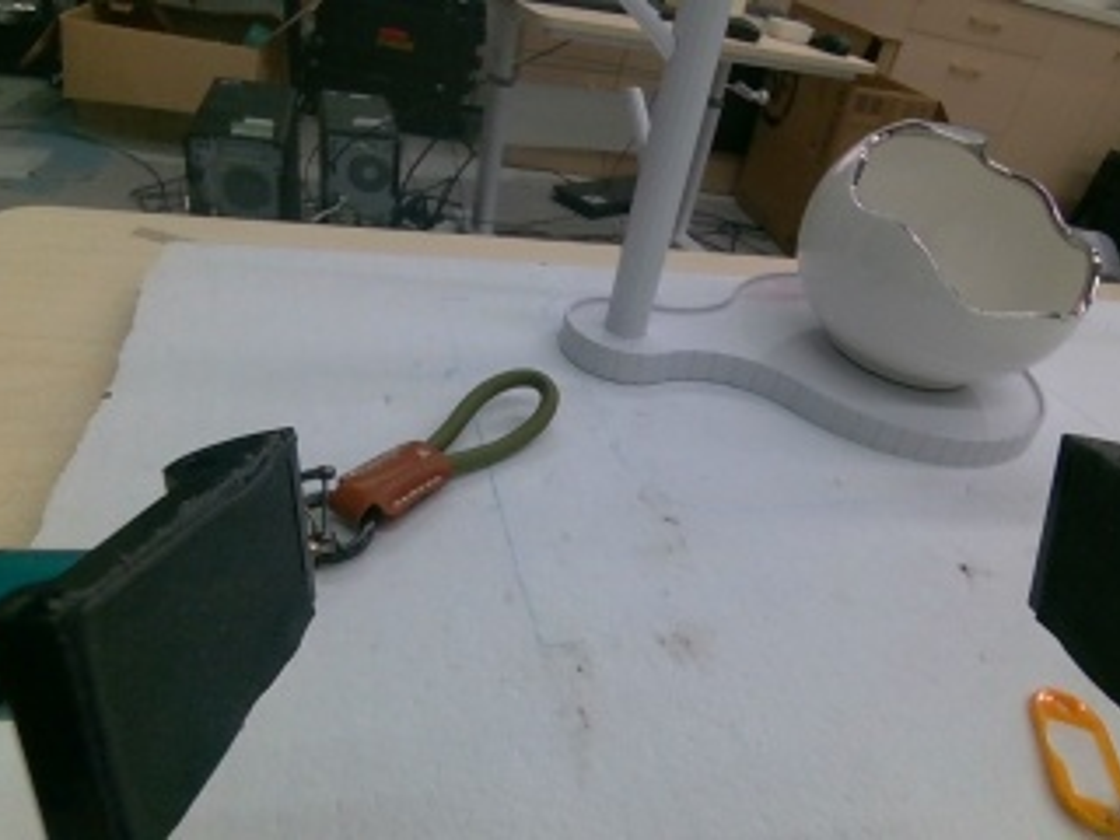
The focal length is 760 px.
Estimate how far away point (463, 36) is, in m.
2.566
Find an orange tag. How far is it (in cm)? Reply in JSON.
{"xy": [407, 474], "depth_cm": 25.0}
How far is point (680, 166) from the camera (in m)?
0.311
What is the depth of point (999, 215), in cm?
39.1
